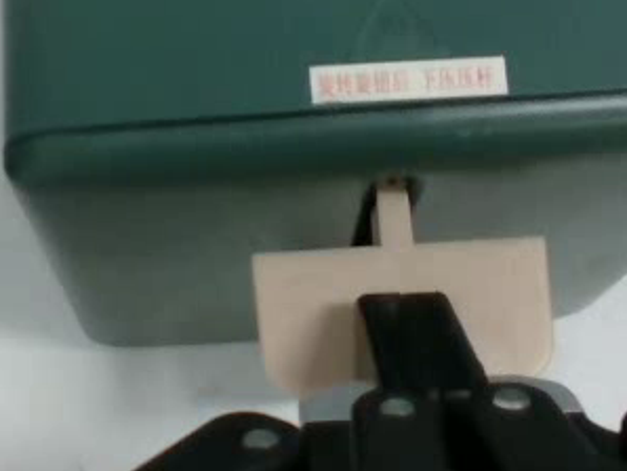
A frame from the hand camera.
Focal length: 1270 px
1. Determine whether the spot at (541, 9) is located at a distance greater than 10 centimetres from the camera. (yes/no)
yes
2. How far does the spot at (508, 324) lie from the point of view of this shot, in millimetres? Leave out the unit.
217
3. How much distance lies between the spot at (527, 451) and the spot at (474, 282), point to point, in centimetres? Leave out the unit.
8.0
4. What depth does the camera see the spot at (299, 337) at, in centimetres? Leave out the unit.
21.3
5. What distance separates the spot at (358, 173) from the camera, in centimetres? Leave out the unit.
20.2
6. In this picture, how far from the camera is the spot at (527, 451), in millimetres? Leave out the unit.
138
